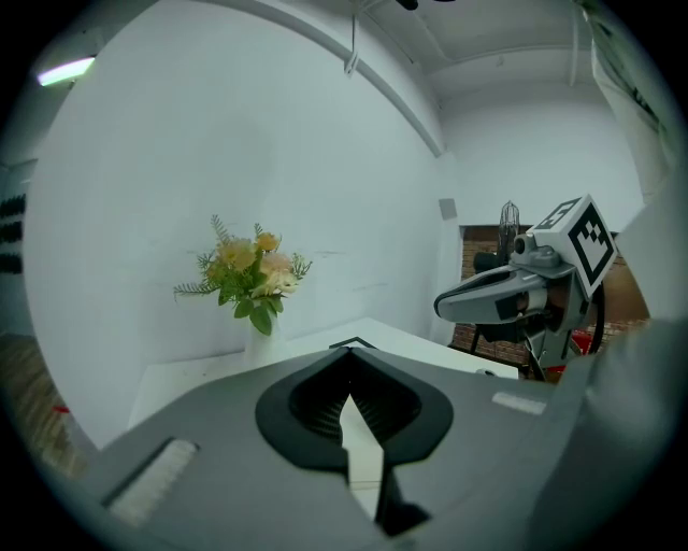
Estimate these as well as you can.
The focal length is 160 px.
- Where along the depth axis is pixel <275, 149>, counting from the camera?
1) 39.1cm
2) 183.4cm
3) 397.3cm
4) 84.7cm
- 1) 39.1cm
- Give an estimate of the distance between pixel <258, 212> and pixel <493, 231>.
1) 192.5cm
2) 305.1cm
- 1) 192.5cm
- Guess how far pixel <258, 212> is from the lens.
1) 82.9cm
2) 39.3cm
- 2) 39.3cm
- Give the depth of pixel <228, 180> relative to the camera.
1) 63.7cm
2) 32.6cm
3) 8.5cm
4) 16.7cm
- 2) 32.6cm
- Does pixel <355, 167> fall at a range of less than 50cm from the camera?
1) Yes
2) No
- 2) No
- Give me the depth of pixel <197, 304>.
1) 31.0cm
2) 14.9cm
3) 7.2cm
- 1) 31.0cm
